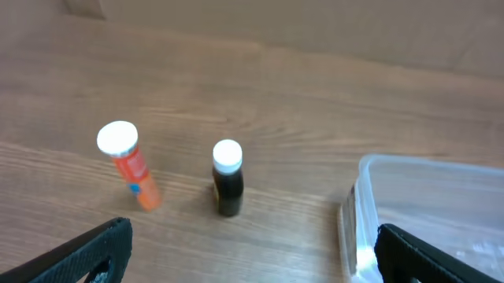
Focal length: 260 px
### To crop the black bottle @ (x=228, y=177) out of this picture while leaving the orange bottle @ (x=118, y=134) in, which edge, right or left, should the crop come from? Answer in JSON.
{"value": "right"}

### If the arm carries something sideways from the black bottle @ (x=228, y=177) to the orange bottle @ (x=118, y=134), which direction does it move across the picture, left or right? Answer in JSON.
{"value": "left"}

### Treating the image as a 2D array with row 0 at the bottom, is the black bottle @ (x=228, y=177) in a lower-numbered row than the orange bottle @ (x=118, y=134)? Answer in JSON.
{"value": "yes"}

